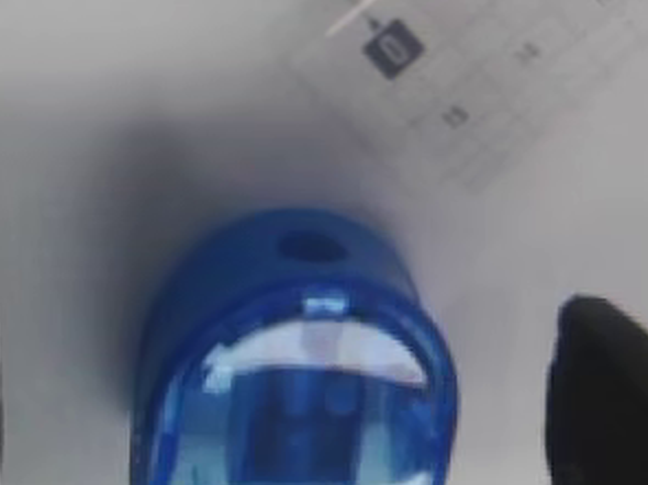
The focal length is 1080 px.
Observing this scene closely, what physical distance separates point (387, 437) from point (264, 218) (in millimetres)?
28

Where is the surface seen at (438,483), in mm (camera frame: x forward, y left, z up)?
(131, -13, -27)

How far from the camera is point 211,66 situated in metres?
0.12

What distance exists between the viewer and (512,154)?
0.13 meters

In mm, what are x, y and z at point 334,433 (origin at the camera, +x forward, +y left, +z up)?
(124, -1, -21)

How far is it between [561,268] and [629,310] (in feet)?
0.04

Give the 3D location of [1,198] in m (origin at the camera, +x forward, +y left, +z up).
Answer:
(0.120, 0.036, 0.005)

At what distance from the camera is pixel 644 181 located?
5.32 inches

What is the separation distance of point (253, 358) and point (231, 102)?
0.03 meters

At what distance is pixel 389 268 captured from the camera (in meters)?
0.12

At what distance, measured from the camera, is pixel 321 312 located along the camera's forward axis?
11.6 cm

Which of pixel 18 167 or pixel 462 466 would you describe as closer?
pixel 18 167

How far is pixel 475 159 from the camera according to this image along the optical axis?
12.6 cm

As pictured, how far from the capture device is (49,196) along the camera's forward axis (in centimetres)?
12.1

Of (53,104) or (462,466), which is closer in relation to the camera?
(53,104)

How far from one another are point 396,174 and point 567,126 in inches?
0.83

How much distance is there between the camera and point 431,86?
119 millimetres

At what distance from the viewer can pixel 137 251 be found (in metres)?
0.13

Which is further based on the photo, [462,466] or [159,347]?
[462,466]
